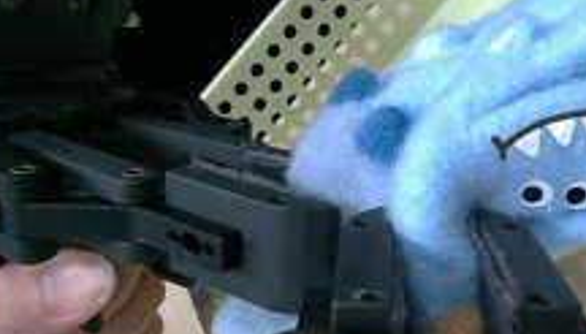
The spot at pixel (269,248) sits 11.8 cm from the camera.
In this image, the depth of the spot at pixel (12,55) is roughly 17.7 cm.
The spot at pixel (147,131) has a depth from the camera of 17.5 cm.
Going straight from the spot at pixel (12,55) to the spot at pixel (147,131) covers 4.2 cm.
